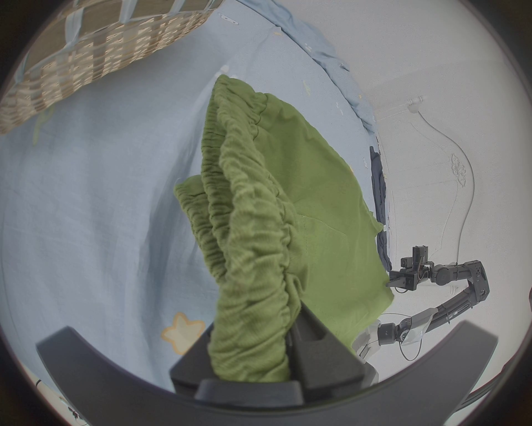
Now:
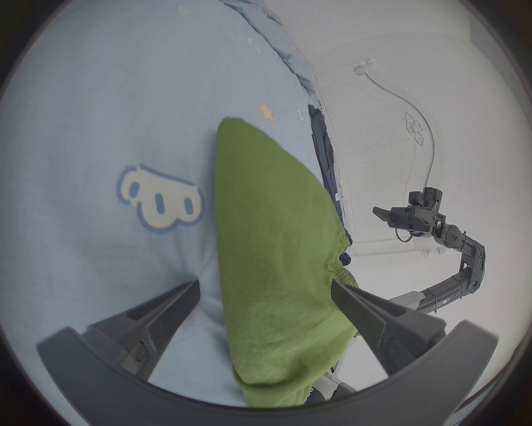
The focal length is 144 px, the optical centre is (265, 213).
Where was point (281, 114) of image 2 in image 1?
[356, 168]
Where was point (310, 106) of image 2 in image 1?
[371, 148]
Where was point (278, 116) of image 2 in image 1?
[355, 172]
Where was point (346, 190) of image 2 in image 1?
[393, 223]
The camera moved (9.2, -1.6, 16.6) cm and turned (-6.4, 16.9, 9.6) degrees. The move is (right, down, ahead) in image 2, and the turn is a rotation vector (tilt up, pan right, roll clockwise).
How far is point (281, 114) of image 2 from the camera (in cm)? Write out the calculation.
Same point in image 1: (356, 168)
Lens distortion: too large to triangulate
Estimated depth ≈ 24.4 cm
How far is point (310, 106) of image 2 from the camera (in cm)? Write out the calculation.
Same point in image 1: (371, 148)
Lens distortion: too large to triangulate
Estimated depth ≈ 46.8 cm
